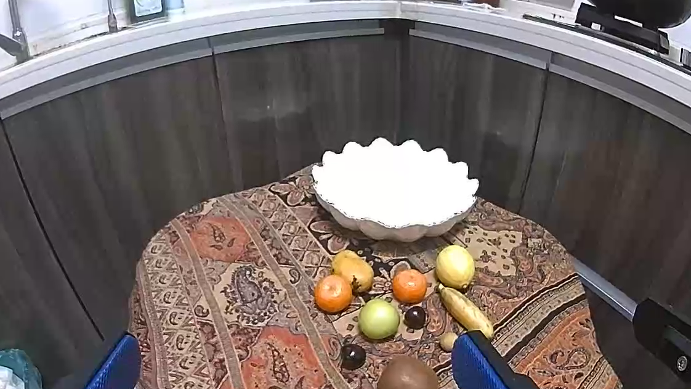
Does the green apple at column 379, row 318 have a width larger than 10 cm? nope
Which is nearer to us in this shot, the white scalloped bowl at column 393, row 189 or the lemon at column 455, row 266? the lemon
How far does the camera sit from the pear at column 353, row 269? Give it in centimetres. approx. 49.0 cm
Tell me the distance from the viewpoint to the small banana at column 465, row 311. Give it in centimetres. approx. 42.4 cm
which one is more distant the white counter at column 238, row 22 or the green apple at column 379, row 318 the white counter
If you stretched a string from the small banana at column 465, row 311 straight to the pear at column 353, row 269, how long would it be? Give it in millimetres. approx. 156 mm
